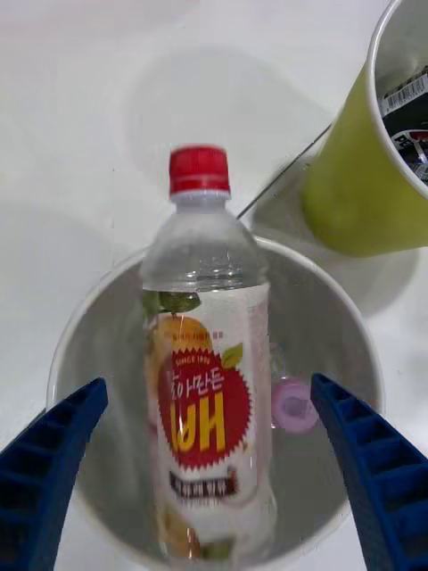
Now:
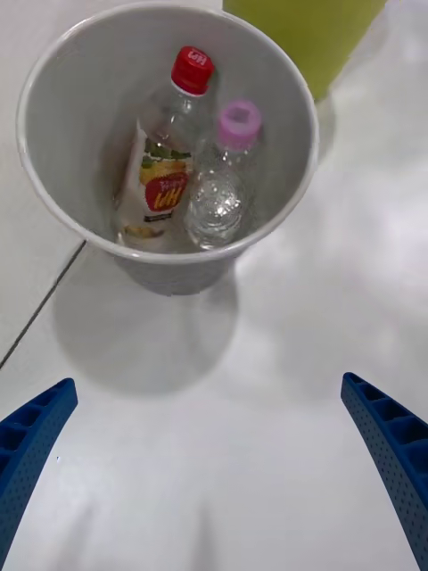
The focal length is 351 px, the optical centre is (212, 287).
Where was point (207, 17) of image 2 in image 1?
[294, 263]
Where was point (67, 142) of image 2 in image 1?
[108, 331]
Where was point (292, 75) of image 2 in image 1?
[371, 363]
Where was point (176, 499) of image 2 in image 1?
out of view
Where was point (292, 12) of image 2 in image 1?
[400, 215]
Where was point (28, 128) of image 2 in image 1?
[64, 372]
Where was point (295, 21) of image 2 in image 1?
[401, 221]
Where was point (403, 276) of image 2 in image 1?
out of view
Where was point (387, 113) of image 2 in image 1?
out of view
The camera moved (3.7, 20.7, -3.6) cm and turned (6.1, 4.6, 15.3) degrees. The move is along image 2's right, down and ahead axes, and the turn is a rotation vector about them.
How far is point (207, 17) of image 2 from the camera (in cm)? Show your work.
In image 1: (294, 263)
Lens distortion: small
Without the rotation = (294, 263) rotated by (-6.1, -4.6, -15.3) degrees = (261, 283)
Parallax in y = 283 − 17 = 266 px
Pixels from centre = 283 − 287 = -4 px
Depth = (focal length × move down − pixels from centre × move ahead) / parallax = (351 × 20.7 − (-4) × (-3.6)) / 266 = (7265.7 − 14.4) / 266 = 7251.3 / 266 = 27.3 cm
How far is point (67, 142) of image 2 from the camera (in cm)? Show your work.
In image 1: (108, 331)
Lens distortion: small
Without the rotation = (108, 331) rotated by (-6.1, -4.6, -15.3) degrees = (95, 402)
Parallax in y = 402 − 142 = 260 px
Pixels from centre = 402 − 287 = 115 px
Depth = (focal length × move down − pixels from centre × move ahead) / parallax = (351 × 20.7 − 115 × (-3.6)) / 260 = (7265.7 − (-414)) / 260 = 7679.7 / 260 = 29.5 cm
